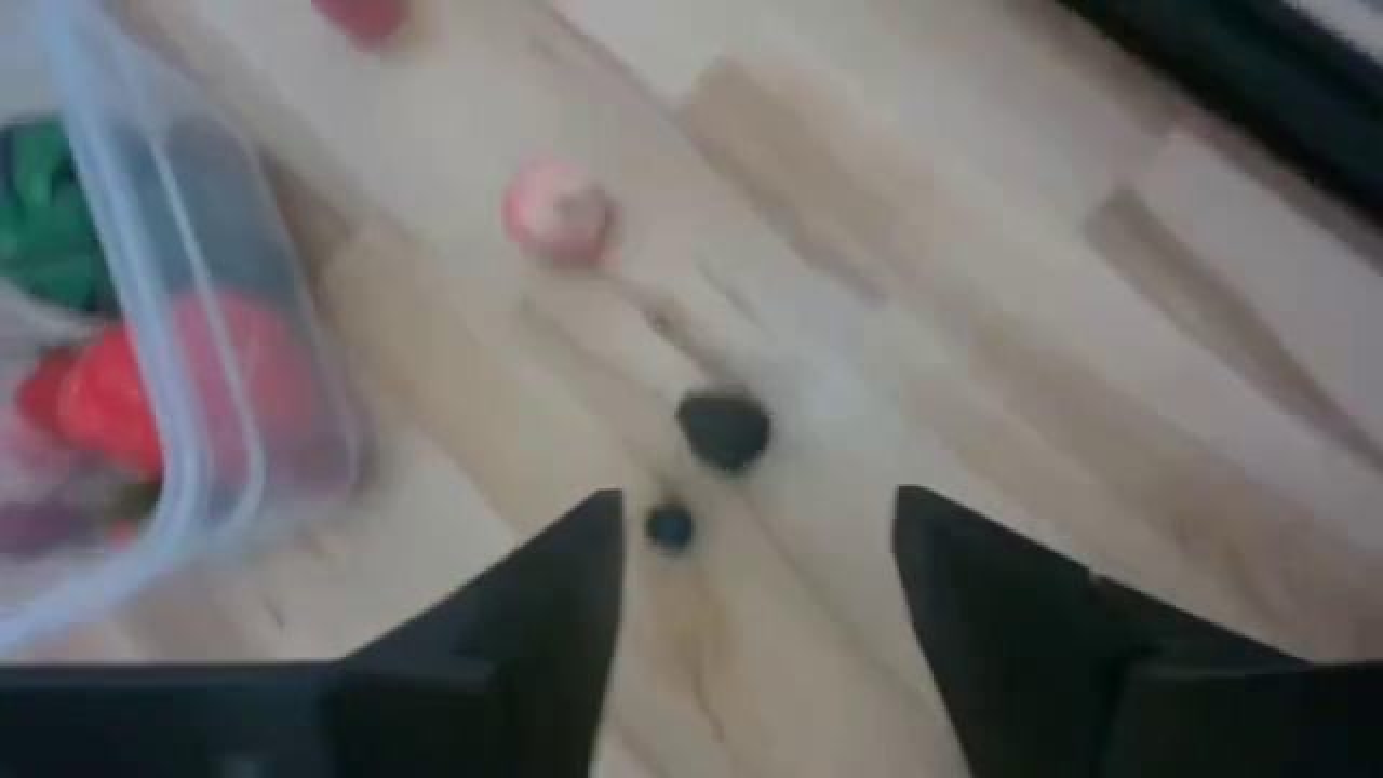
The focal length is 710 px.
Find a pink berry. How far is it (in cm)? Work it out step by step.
Location: (558, 206)
Opposite edges: (538, 256), (580, 171)
Apparent size = sqrt((580 - 538)^2 + (256 - 171)^2) = 95 px
Actual size: about 2.8 cm
Depth = focal length * actual size / apparent size = 710 * 2.8 / 95 = 20.9 cm
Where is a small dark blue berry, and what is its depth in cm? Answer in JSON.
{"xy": [670, 526], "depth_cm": 20.3}
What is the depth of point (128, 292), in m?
0.152
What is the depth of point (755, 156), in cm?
21.7
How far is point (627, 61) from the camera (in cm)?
22.8
